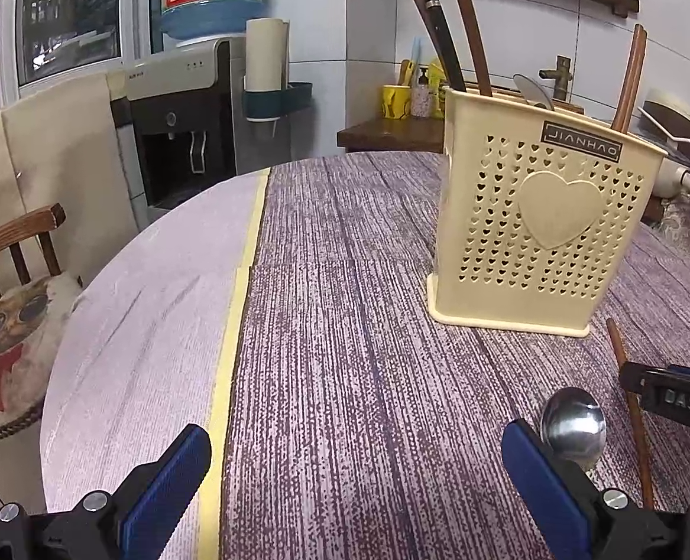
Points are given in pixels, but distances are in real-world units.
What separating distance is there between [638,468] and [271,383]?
228mm

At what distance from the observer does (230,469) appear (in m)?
0.154

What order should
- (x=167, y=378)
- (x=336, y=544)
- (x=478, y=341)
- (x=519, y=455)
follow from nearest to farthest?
(x=519, y=455)
(x=336, y=544)
(x=167, y=378)
(x=478, y=341)

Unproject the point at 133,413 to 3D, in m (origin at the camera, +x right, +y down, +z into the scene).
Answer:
(-0.126, 0.075, 0.178)

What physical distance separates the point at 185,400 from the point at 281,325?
3.26 inches

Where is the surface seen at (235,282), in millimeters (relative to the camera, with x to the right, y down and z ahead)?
(-89, 0, 286)

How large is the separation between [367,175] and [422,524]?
0.457 meters

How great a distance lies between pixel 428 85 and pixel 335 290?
935mm

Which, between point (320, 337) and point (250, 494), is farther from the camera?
point (320, 337)

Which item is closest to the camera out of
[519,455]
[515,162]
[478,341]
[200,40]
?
[519,455]

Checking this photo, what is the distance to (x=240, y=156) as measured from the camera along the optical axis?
2.493 feet

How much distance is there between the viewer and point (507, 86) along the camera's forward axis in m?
0.964

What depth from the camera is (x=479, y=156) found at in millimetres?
177

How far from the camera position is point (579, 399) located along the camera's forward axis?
16.0 centimetres

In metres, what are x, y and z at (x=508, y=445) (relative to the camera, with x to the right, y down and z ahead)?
(0.052, 0.052, 0.098)

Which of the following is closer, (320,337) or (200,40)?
(320,337)

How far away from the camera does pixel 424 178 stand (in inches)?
19.89

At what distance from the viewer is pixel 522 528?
123 millimetres

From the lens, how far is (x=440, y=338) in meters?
0.233

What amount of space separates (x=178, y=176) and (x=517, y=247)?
851 millimetres

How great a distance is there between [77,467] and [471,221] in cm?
27.0

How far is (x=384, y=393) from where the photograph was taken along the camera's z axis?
0.646 feet

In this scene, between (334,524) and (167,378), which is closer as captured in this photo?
(334,524)
